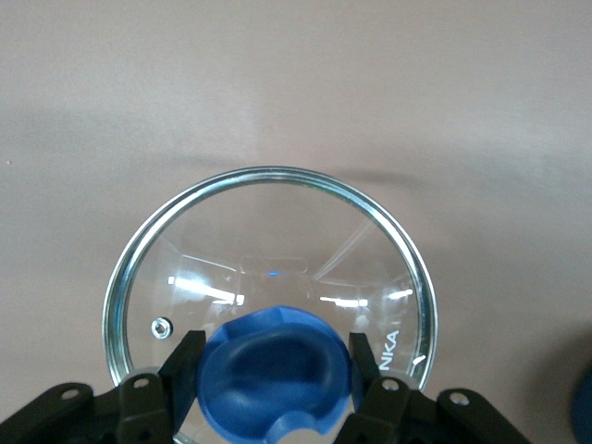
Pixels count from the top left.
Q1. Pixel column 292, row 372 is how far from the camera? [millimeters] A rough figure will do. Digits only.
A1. 146

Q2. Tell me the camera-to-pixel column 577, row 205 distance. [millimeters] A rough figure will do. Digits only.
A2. 292

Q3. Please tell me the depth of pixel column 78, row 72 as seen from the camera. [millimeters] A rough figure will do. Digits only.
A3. 295

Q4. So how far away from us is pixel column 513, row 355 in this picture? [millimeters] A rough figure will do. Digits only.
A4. 324

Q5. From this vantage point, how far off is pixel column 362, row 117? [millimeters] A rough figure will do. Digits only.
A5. 288

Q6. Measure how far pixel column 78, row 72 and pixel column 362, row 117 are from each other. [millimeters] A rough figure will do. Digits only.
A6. 238

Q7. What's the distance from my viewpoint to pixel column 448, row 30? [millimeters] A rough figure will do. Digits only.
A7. 270

